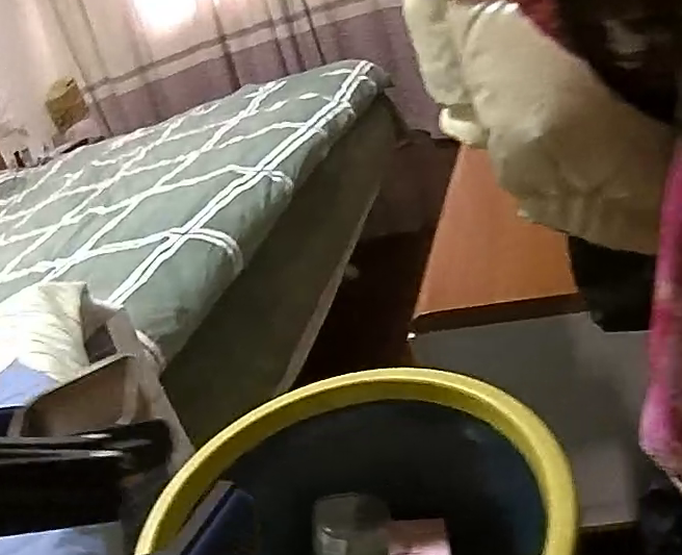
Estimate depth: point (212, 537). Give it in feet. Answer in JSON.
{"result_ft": 0.3}
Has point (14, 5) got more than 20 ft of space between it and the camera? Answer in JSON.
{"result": false}
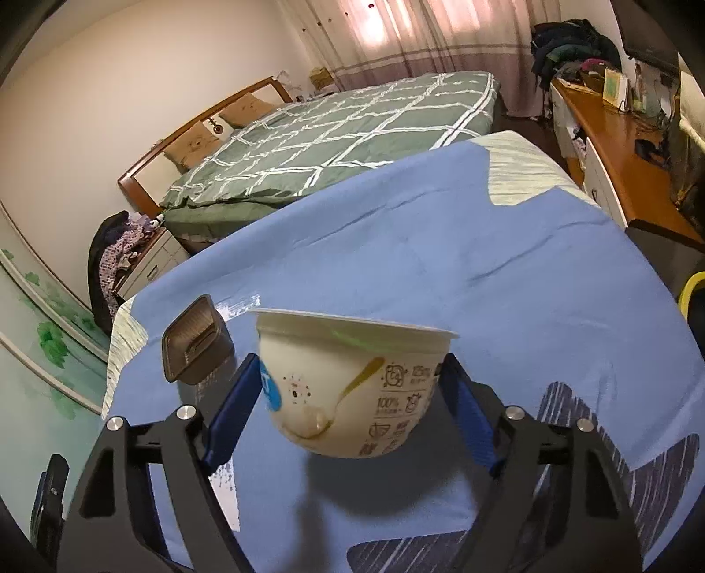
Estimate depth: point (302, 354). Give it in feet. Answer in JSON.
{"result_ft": 0.3}
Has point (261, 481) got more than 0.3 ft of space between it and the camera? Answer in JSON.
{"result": true}
